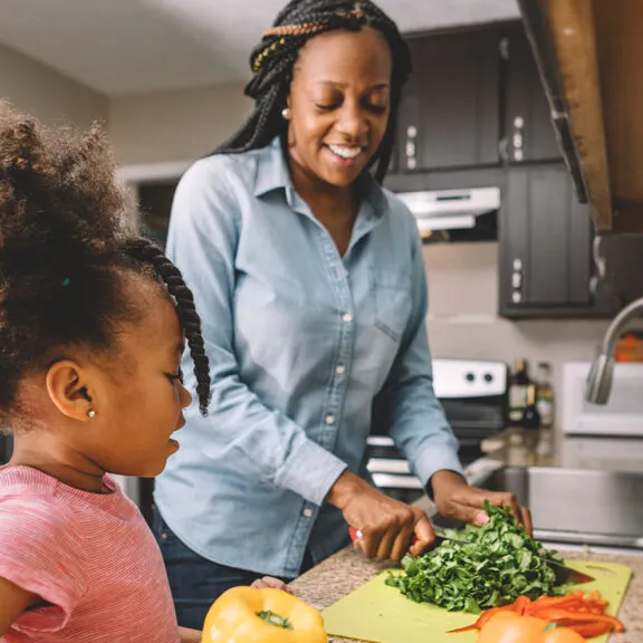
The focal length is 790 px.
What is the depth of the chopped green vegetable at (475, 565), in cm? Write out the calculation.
Opposite edges: (385, 578), (565, 583)
Actual size: about 20.4 cm
Apparent size = sqrt((565 - 385)^2 + (583 - 578)^2) = 180 px
Distance = focal length * actual size / apparent size = 790 * 20.4 / 180 = 89.5 cm
